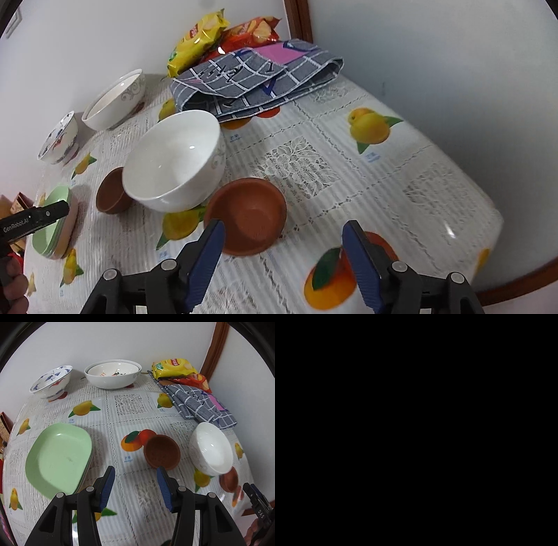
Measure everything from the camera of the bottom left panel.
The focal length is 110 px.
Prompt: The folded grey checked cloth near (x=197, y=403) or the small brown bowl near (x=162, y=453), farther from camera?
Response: the folded grey checked cloth

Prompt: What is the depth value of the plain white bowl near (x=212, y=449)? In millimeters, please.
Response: approximately 216 millimeters

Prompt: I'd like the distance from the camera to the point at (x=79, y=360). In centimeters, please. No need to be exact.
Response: approximately 29 centimeters

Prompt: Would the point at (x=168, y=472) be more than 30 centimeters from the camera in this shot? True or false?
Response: false

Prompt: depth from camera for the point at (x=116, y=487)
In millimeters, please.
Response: approximately 171 millimeters

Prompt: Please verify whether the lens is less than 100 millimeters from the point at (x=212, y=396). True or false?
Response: false

